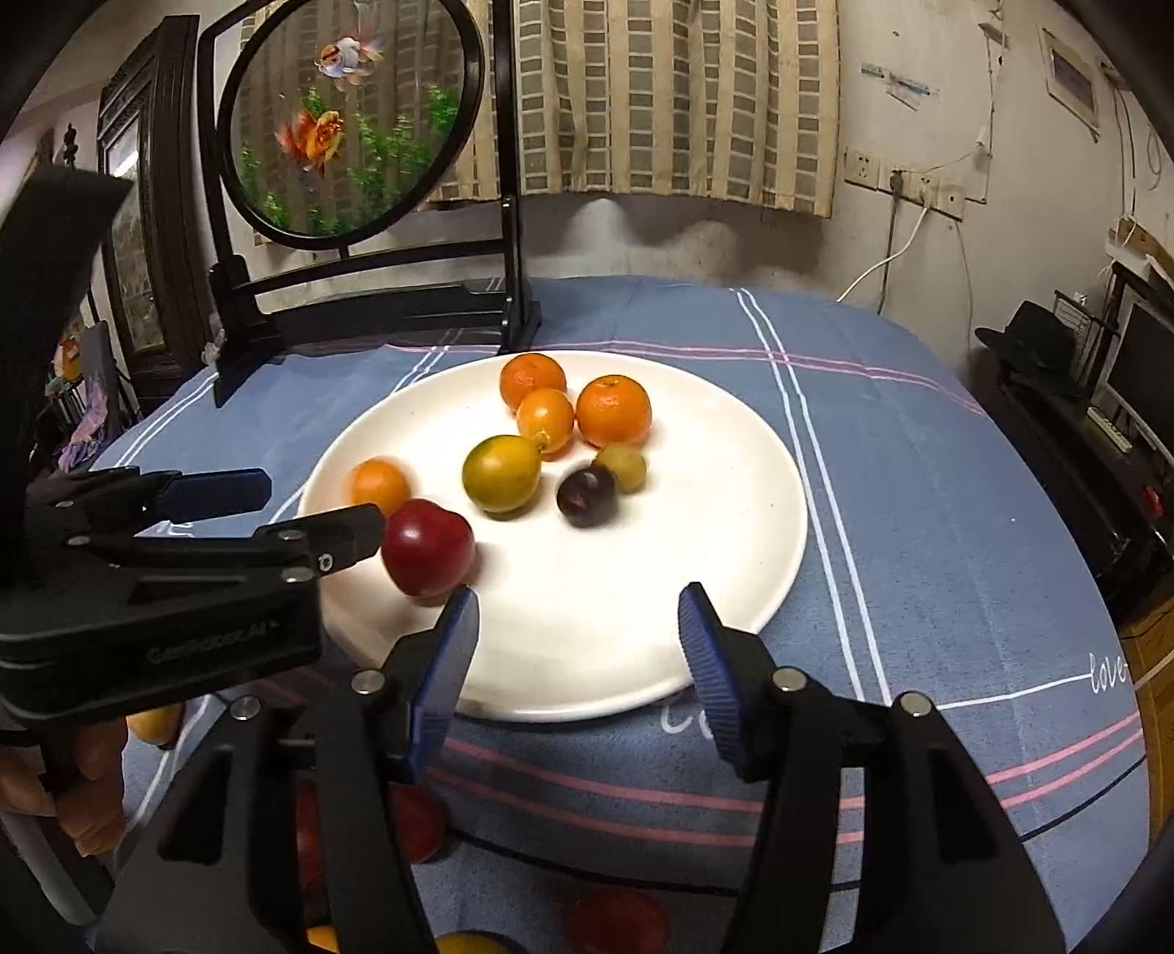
A grasp on the yellow-green oval fruit at (503, 468) requires a jaw opening of about 0.04 meters.
The vector from the white oval ceramic plate at (577, 607) to the yellow-green oval fruit at (503, 468) has a length of 0.07 meters.
The distance between the lens and the white oval ceramic plate at (577, 607) is 0.19 meters.
